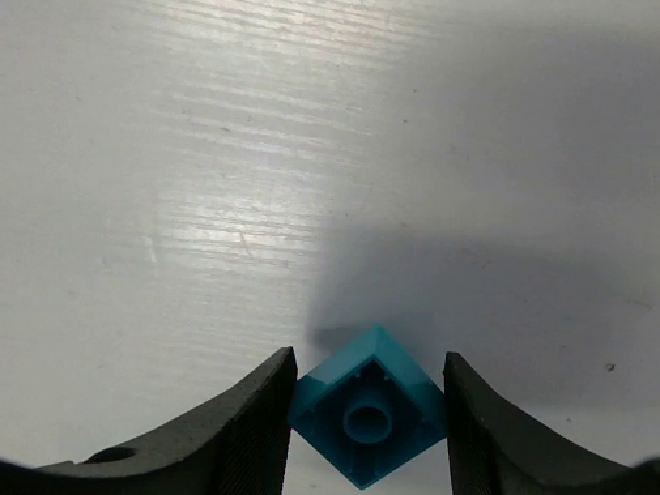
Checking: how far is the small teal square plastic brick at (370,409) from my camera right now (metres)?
Roughly 0.135 m
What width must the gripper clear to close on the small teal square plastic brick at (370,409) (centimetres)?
Roughly 3.5 cm
